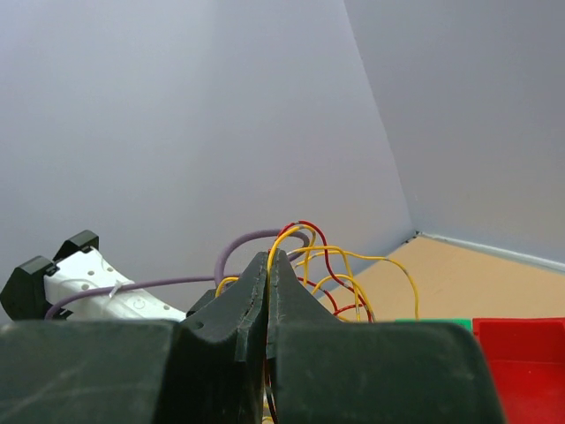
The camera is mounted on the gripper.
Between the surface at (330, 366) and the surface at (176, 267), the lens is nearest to the surface at (330, 366).
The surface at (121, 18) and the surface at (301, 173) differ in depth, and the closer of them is the surface at (121, 18).
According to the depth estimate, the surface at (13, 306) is 412 millimeters from the camera.
